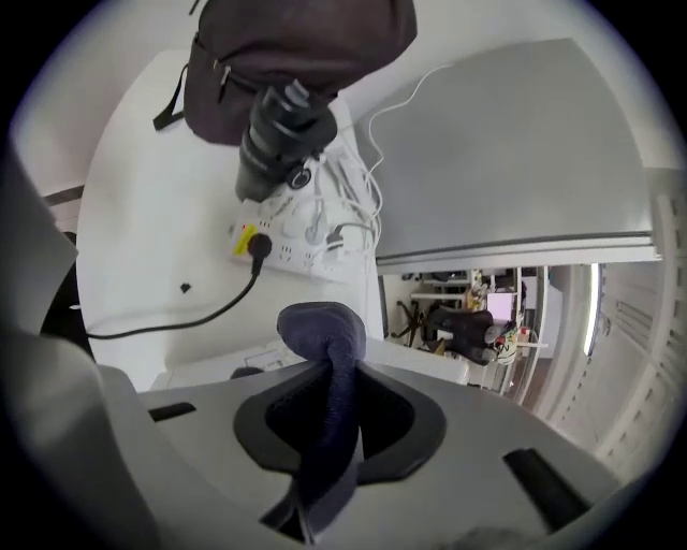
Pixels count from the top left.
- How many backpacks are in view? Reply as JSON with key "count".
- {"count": 1}
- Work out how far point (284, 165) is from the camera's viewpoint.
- The depth is 0.143 m.
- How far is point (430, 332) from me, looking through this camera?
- 1.564 m or so.
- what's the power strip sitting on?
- It's on a white tabletop.
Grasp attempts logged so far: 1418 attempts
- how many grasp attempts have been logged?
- 1418 attempts have been logged so far.
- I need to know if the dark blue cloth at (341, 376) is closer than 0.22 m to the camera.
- Yes
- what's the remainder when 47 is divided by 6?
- The remainder is 5
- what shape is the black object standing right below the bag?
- It's roughly cylindrical.
